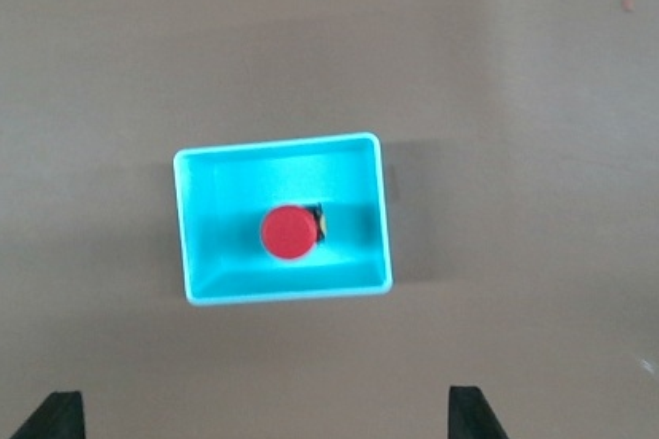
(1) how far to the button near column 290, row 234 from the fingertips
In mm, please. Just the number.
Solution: 250
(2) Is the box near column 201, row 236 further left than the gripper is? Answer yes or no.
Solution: Yes
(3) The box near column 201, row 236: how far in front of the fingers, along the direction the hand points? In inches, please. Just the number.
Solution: 11.6
